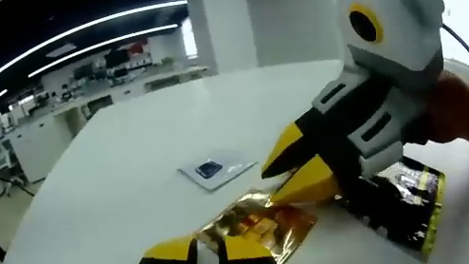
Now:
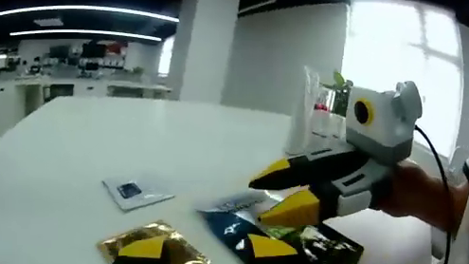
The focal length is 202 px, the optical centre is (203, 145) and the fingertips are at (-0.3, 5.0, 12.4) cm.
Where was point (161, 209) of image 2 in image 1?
[248, 178]
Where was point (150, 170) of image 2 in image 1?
[218, 146]
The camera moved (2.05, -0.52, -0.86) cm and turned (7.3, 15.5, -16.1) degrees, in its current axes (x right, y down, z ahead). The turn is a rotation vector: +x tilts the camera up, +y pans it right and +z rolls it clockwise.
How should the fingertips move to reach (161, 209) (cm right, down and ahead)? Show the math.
In image 1: (248, 178)
Lens distortion: too large to triangulate
Estimated depth ≈ 18.5 cm
Right of the camera ≈ -4.1 cm
Down from the camera ≈ 6.1 cm
Offset = (right, down, depth) - fingertips = (-4.1, 6.1, 18.5) - (-0.3, 5.0, 12.4) = (-3.8, 1.1, 6.1) cm
Would closing now pinch that exact spot? no
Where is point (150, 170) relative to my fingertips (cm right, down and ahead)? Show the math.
In image 1: (218, 146)
Lens distortion: too large to triangulate
Estimated depth ≈ 25.6 cm
Right of the camera ≈ -7.0 cm
Down from the camera ≈ 3.2 cm
Offset = (right, down, depth) - fingertips = (-7.0, 3.2, 25.6) - (-0.3, 5.0, 12.4) = (-6.7, -1.8, 13.2) cm
Would closing now pinch that exact spot? no
